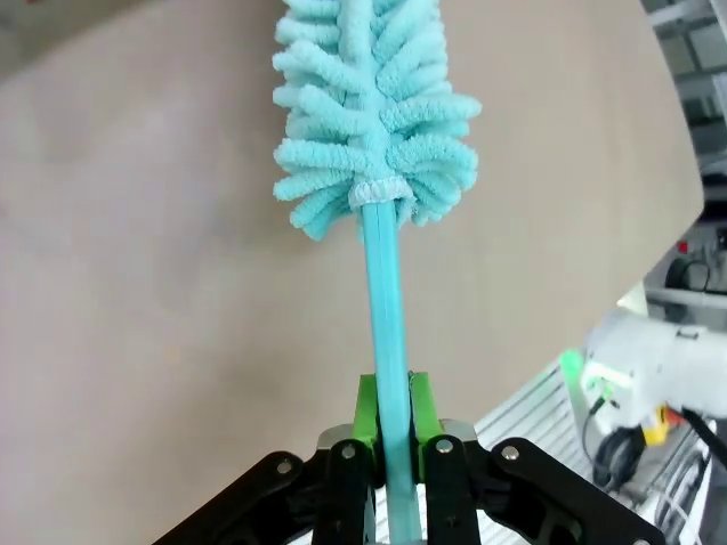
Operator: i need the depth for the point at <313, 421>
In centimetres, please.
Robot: 28.2
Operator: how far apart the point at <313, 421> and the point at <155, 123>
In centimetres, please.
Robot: 23.0
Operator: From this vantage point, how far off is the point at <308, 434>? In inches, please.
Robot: 11.1
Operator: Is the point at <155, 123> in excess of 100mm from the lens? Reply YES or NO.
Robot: YES
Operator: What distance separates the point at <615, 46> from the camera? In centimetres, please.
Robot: 38.4
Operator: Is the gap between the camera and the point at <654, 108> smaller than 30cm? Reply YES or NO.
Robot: NO
